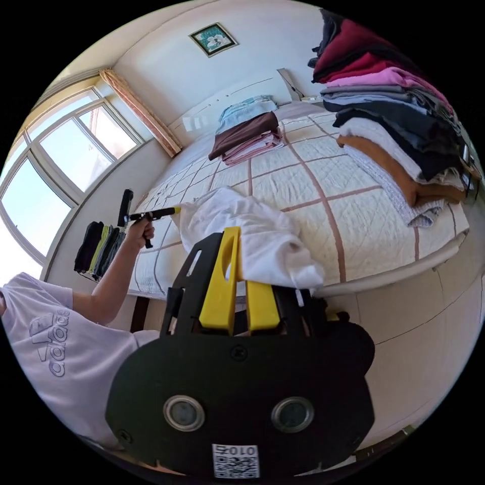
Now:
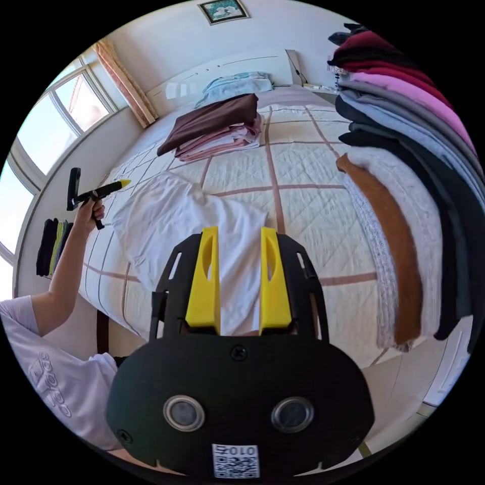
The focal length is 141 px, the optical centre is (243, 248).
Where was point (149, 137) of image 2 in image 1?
[180, 162]
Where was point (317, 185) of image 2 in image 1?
[328, 157]
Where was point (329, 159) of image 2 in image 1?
[332, 143]
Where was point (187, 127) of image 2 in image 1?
[229, 139]
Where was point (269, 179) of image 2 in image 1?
[296, 160]
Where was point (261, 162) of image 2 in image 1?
[288, 153]
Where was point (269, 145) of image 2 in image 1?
[290, 144]
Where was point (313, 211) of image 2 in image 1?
[330, 167]
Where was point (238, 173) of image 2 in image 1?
[275, 162]
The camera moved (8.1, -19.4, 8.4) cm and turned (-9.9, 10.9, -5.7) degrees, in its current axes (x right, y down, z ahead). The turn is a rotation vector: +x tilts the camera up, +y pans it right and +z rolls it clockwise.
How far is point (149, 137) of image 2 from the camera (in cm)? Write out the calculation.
Same point in image 1: (180, 162)
Lens distortion: too large to triangulate
Depth ≈ 92.0 cm
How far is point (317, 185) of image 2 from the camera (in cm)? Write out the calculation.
Same point in image 1: (328, 157)
Lens distortion: too large to triangulate
Depth ≈ 26.1 cm
